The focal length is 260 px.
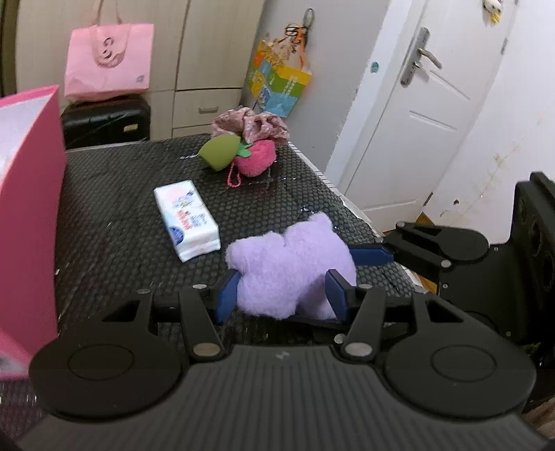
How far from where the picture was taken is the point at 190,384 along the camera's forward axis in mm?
44

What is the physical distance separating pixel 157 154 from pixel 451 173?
1554 mm

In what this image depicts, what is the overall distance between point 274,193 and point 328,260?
0.17 metres

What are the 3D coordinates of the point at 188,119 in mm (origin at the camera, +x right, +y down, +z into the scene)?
(-434, -444, 1111)

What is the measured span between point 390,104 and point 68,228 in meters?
0.89

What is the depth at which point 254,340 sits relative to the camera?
182 millimetres

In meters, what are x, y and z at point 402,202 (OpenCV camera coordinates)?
(0.657, -0.063, 1.284)

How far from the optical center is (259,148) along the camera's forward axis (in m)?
0.32

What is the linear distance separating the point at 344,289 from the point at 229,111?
282 millimetres

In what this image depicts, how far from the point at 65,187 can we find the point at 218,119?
8.75 inches

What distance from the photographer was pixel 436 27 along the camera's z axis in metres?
0.58

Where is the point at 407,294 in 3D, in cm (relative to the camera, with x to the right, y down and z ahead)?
(14.1, 8.9, 25.3)

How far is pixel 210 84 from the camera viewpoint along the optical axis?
41.31 inches

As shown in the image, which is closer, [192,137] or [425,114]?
[192,137]

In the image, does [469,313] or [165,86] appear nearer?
[469,313]

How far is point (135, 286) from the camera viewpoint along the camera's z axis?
0.18 m

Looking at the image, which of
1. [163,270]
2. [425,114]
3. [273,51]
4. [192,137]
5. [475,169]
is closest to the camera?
[163,270]

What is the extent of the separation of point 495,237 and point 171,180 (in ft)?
5.29

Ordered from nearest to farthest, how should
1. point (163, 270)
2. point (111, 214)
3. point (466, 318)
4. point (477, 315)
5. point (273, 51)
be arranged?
point (466, 318) → point (477, 315) → point (163, 270) → point (111, 214) → point (273, 51)

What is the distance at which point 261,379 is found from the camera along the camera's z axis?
47 millimetres

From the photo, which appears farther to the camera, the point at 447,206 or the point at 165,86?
the point at 447,206

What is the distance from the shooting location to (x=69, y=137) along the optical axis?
60.7 centimetres

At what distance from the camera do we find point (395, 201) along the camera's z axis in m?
1.24
